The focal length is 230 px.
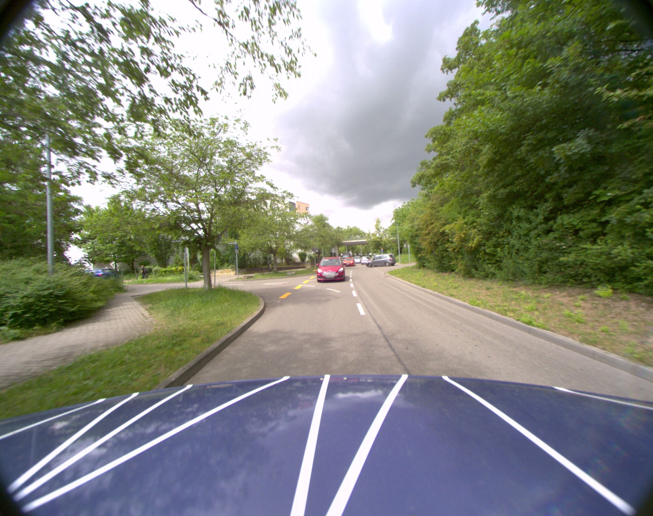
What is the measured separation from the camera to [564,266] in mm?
5004

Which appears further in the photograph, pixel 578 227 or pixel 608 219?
pixel 578 227

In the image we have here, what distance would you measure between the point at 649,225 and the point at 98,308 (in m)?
12.9

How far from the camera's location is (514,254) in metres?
7.55

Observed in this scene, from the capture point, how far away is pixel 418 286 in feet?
33.7

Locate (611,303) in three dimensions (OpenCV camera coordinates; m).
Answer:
(5.82, 0.88, 4.70)

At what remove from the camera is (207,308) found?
23.8ft

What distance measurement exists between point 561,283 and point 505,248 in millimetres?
2254

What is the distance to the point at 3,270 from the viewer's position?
21.1 ft

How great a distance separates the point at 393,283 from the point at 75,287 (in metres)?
12.8

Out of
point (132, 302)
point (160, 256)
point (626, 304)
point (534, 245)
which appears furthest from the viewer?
point (160, 256)

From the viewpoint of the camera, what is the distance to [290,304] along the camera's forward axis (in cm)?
856

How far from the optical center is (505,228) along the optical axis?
755cm

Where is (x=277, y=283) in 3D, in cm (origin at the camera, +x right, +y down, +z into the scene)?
(-363, 164, 1649)

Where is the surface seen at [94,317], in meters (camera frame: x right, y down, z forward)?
(-7.57, 1.83, 7.44)

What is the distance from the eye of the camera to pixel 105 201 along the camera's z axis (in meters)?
6.88

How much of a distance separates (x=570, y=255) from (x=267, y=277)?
1904 centimetres

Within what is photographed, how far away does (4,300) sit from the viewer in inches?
206

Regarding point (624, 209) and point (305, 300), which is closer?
point (624, 209)

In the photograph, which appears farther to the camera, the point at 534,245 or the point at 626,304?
the point at 534,245

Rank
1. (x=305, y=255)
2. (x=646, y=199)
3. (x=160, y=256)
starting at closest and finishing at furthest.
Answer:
(x=646, y=199) → (x=160, y=256) → (x=305, y=255)

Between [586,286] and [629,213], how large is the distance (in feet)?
6.48

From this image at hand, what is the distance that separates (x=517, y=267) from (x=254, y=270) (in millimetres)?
26203
